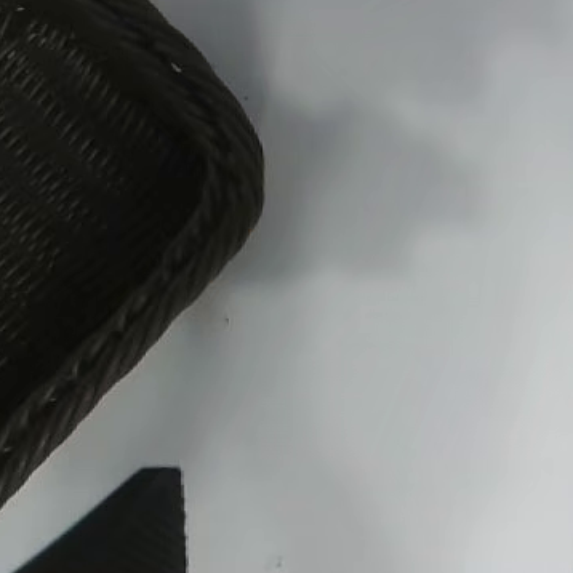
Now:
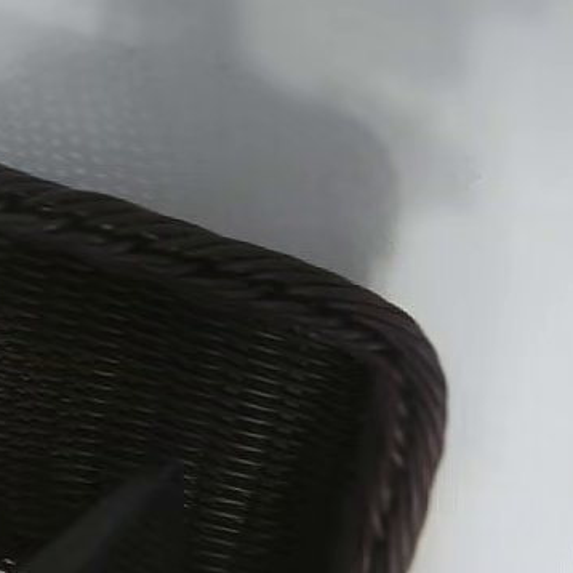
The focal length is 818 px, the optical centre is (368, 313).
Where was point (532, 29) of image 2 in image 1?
[554, 66]
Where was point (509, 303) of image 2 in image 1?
[532, 335]
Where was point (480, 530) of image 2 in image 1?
[503, 564]
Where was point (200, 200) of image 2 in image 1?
hidden
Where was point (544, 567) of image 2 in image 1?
out of view
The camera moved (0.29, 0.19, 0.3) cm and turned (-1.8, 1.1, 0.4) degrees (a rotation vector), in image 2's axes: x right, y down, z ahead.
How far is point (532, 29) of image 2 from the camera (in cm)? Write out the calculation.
Same point in image 1: (554, 66)
Lens distortion: small
With the camera's turn undone = (554, 66) rotated by (1.8, -1.1, -0.4) degrees = (538, 38)
Parallax in y = 38 - 29 = 9 px, too small to triangulate
Depth: about 30.5 cm
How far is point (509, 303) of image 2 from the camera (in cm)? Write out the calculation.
Same point in image 1: (532, 335)
Lens distortion: small
With the camera's turn undone = (532, 335) rotated by (1.8, -1.1, -0.4) degrees = (516, 308)
Parallax in x = 516 - 509 = 7 px, too small to triangulate
Depth: about 30.1 cm
